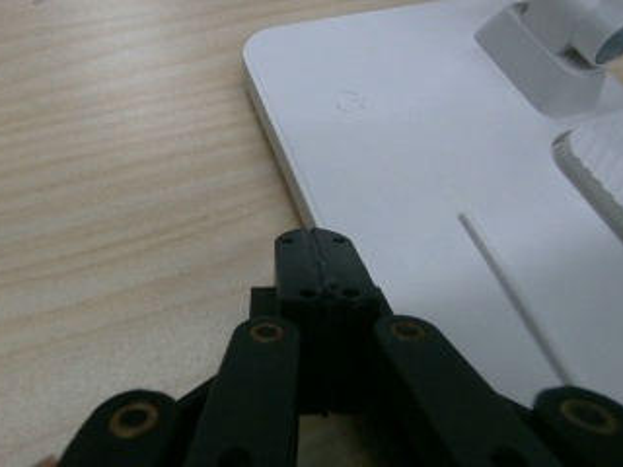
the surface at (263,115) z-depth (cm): 12.5
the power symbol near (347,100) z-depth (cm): 12.3
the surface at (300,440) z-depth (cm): 9.2
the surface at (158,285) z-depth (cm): 10.9
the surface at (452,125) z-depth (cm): 11.9
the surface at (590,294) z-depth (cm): 9.4
